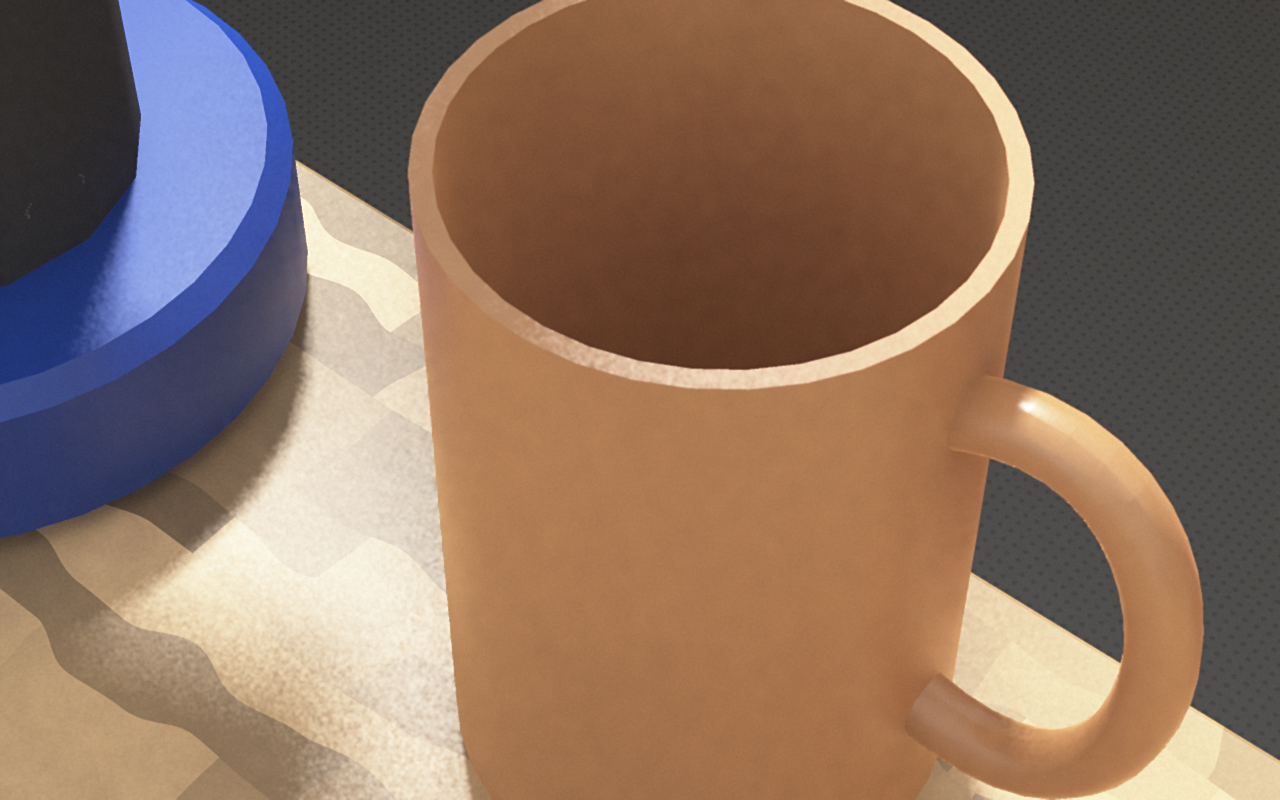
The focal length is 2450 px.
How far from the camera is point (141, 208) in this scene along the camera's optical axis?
411 mm

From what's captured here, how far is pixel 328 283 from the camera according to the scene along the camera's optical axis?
449mm

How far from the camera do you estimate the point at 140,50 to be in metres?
0.439

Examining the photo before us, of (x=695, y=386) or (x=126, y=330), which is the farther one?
(x=126, y=330)

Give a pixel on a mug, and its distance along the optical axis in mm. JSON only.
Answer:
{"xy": [762, 499], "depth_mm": 295}

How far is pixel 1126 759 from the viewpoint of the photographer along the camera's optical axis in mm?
323

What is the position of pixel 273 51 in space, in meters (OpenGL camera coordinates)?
(-0.287, 0.273, -1.914)

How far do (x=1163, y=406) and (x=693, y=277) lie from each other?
1340 mm

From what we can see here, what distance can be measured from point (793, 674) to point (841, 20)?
8.8 cm

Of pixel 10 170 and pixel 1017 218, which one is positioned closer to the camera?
pixel 1017 218

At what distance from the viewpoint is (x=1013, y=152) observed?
307 millimetres

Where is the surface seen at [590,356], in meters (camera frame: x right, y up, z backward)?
(-0.006, 0.005, -0.283)

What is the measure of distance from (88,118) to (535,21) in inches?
4.10

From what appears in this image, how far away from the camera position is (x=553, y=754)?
347 mm

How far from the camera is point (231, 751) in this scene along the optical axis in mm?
380

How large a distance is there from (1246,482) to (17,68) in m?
1.345

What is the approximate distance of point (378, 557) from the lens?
406mm

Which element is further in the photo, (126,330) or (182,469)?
(182,469)
